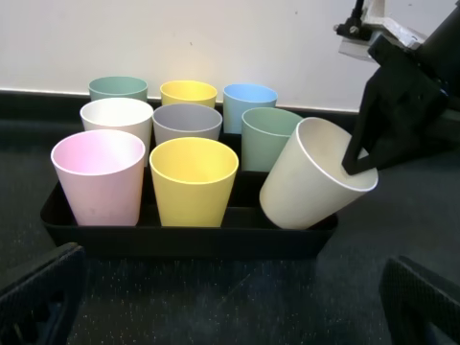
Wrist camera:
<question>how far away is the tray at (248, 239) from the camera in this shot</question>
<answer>Around 0.270m</answer>
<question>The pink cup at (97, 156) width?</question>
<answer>Around 0.064m</answer>
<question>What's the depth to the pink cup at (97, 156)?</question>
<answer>Around 0.287m</answer>
